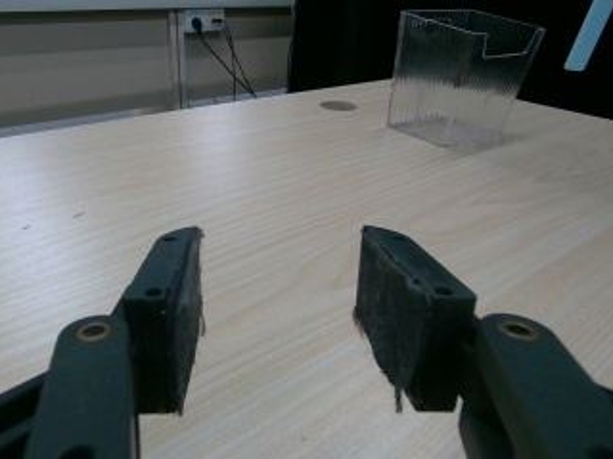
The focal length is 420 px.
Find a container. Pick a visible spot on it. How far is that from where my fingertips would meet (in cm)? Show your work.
Where the fingertips would meet: at (284, 257), depth ≈ 11.4 cm
Container: at (468, 50), depth ≈ 35.8 cm
Forward = object depth - fingertip depth = 35.8 - 11.4 = 24.4 cm
Right of the fingertips ≈ 18.1 cm
Down from the fingertips ≈ -16.3 cm
Total distance = √(forward² + right² + down²) = √(24.4² + 18.1² + (-16.3)²) = 34.5 cm
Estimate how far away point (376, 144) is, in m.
0.416
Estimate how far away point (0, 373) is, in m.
0.170
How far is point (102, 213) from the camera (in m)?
0.286
